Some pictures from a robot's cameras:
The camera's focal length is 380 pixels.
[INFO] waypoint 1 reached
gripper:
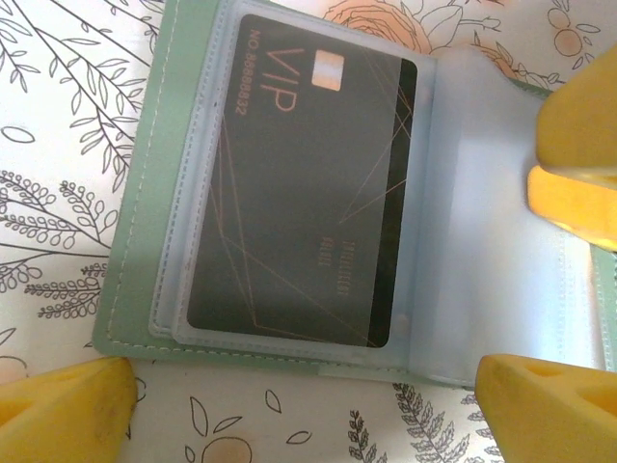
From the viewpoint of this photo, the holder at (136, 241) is 9 centimetres away.
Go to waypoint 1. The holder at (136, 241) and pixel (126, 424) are 5 centimetres apart.
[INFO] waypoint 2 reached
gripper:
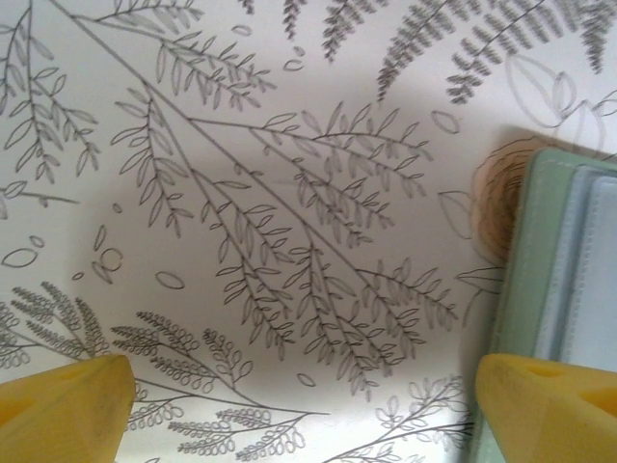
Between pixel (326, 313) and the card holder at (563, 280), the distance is 7 centimetres.
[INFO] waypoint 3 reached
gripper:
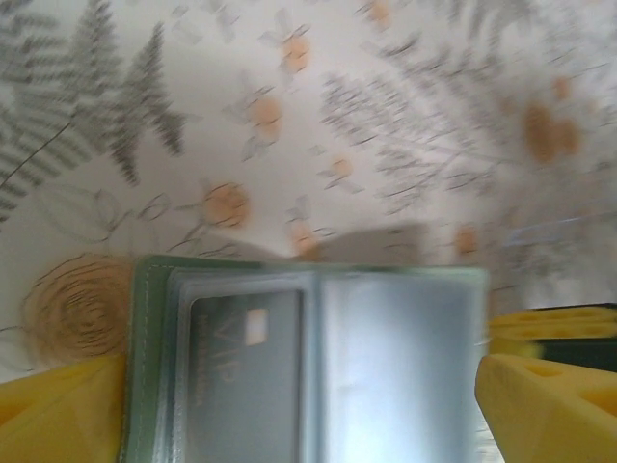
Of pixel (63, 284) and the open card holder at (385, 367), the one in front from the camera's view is pixel (63, 284).
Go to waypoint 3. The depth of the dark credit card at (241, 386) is 13 centimetres.
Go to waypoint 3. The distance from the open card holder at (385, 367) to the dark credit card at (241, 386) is 6 centimetres.
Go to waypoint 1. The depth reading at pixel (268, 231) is 10 centimetres.
